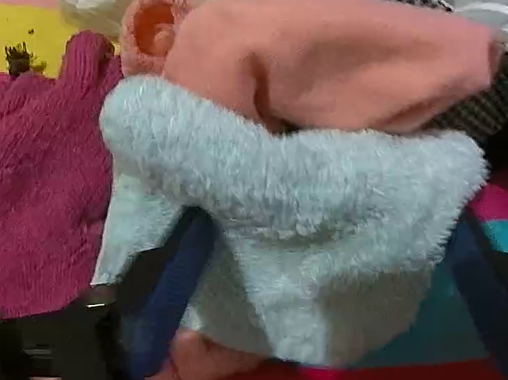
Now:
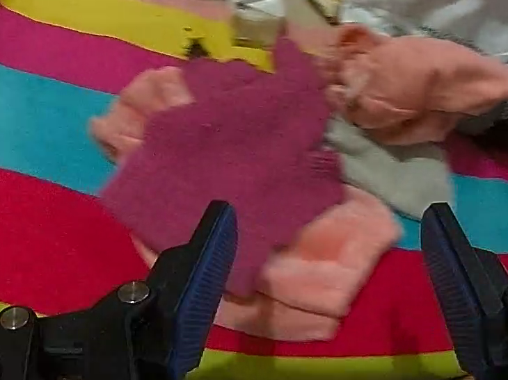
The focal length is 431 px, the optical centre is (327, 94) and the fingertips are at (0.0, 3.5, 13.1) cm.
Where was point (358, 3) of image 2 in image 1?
out of view
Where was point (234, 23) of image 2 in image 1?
[70, 13]
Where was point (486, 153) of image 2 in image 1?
[491, 179]
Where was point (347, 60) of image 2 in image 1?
[151, 54]
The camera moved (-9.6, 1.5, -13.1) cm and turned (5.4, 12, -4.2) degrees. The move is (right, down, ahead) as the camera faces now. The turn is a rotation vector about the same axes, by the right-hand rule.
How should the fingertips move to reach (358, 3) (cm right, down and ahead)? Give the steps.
Match in image 1: out of view, so can't triangulate
Depth ≈ 30.1 cm
Right of the camera = (x - centre x) × depth / focal length = (358 - 327) × 30.1 / 431 = 2.2 cm
Down from the camera = (y - centre y) × depth / focal length = (3 - 94) × 30.1 / 431 = -6.4 cm
From the fingertips = (right, down, depth) - fingertips = (2.2, -6.4, 30.1) - (0.0, 3.5, 13.1) = (2.2, -9.9, 17.0) cm
Between the fingers? no
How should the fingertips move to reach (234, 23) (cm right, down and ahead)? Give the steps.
Match in image 1: (70, 13)
Lens distortion: too large to triangulate
Depth ≈ 28.7 cm
Right of the camera ≈ -6.4 cm
Down from the camera ≈ -4.9 cm
From the fingertips = (right, down, depth) - fingertips = (-6.4, -4.9, 28.7) - (0.0, 3.5, 13.1) = (-6.4, -8.4, 15.6) cm
Between the fingers? no
